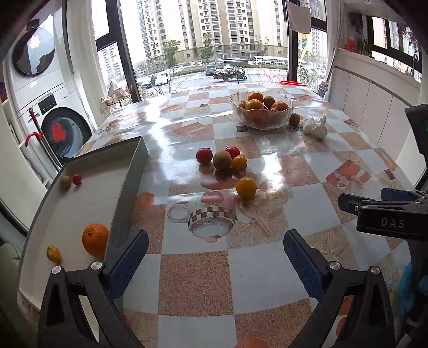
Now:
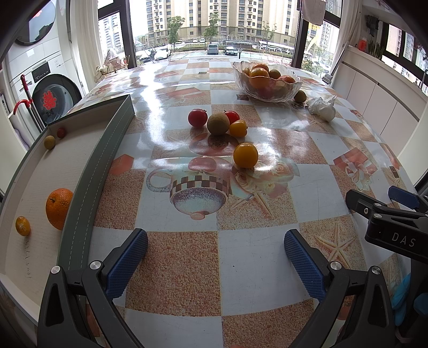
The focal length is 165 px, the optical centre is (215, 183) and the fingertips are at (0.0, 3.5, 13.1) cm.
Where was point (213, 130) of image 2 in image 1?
[218, 166]
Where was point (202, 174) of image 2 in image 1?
[212, 206]
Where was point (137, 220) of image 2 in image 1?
[163, 246]
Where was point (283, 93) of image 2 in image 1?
[277, 120]
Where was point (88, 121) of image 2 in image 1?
[105, 159]
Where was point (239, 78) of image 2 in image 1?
[237, 111]
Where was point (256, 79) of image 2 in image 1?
[251, 111]
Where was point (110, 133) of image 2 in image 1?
[131, 174]
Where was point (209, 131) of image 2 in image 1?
[215, 167]
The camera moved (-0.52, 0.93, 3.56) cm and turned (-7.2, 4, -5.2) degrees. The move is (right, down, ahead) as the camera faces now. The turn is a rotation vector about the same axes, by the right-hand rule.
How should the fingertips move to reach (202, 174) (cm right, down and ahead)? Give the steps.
In image 1: (212, 206)
Lens distortion: small
Without the rotation = (212, 206) rotated by (7.2, -4, 5.2) degrees = (199, 184)
Disparity in y = 184 - 174 = 10 px
Pixels from centre = 184 - 183 = 1 px
Depth = (focal length * move down - pixels from centre * move ahead) / disparity = (165 * 0.93 - 1 * 3.56) / 10 = (153.45 - 3.56) / 10 = 149.89 / 10 = 15.0 cm
Right of the camera = (x - centre x) * depth / focal length = (202 - 215) * 15.0 / 165 = -1.2 cm
Down from the camera = (y - centre y) * depth / focal length = (174 - 183) * 15.0 / 165 = -0.8 cm
From the fingertips = (right, down, depth) - fingertips = (-1.2, -0.8, 15.0) - (0.0, 3.5, 13.1) = (-1.2, -4.3, 1.9) cm
Between the fingers? no
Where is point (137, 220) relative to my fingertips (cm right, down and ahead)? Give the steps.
In image 1: (163, 246)
Lens distortion: too large to triangulate
Depth ≈ 12.0 cm
Right of the camera ≈ -6.3 cm
Down from the camera ≈ 3.0 cm
From the fingertips = (right, down, depth) - fingertips = (-6.3, 3.0, 12.0) - (0.0, 3.5, 13.1) = (-6.3, -0.5, -1.1) cm
Between the fingers? no
